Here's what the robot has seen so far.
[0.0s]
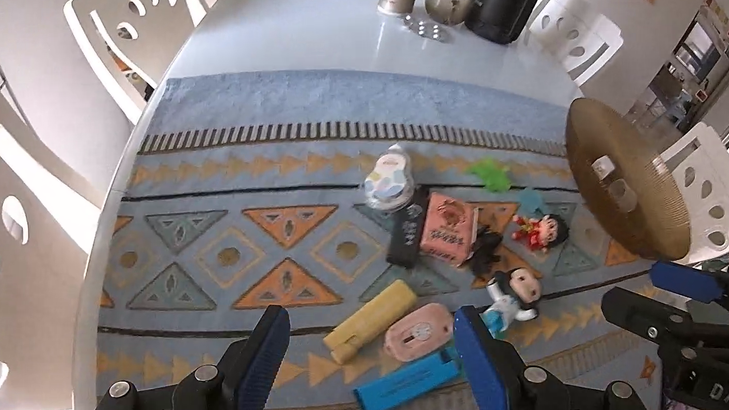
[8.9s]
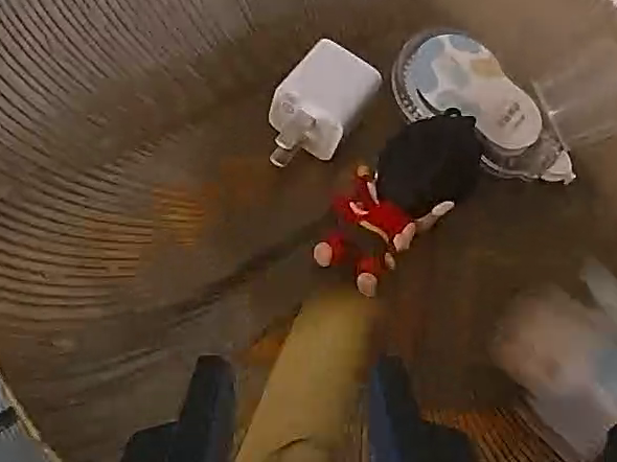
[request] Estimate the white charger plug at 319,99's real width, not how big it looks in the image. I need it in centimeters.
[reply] Around 2.7 cm.
